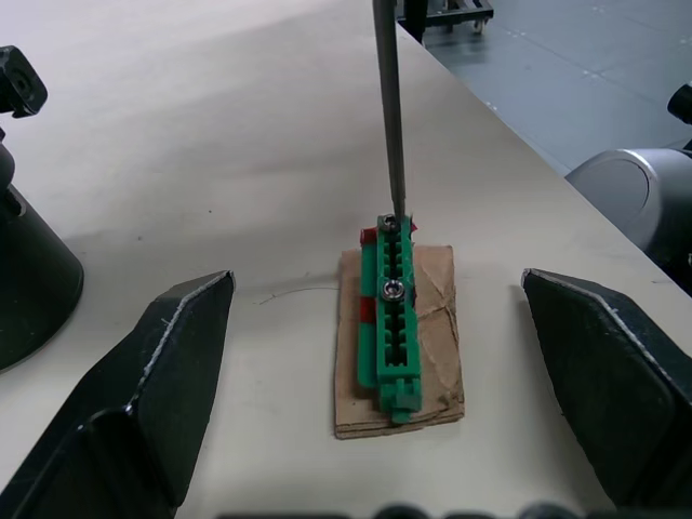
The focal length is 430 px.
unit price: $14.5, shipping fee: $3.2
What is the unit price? $14.5
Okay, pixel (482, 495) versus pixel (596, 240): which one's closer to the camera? Pixel (482, 495)
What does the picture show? A thin metal rod reaches down to a green part with two screws, which rests on a piece of cardboard on a pale table between two black gripper fingers.
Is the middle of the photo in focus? Yes, the middle of the photo looks reasonably sharp.
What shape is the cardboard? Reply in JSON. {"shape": "rectangular"}
